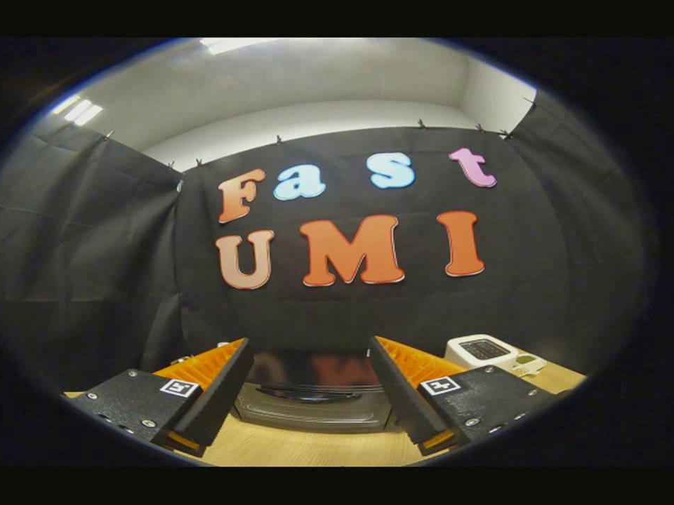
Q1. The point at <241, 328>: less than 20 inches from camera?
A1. nope

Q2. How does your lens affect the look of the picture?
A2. It gives a curved fisheye view with dark, rounded edges.

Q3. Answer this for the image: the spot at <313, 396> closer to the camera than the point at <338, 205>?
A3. yep

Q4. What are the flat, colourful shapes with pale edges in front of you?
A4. Letters

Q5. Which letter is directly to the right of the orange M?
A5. The letter I

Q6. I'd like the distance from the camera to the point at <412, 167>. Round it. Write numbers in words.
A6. thirty-four inches

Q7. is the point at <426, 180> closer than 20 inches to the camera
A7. nope

